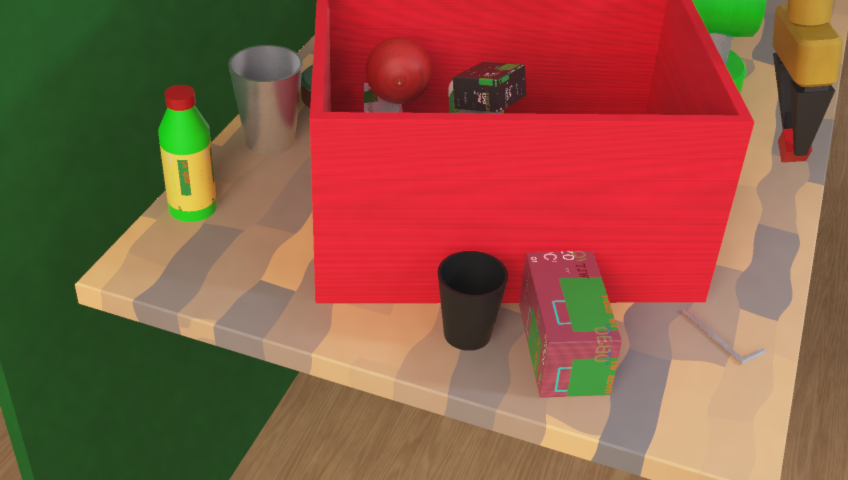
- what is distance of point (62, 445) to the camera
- 1.40 m
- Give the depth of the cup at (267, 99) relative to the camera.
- 1.25 m
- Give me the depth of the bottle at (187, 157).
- 1.15 m
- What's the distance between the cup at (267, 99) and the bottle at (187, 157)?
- 0.14 m
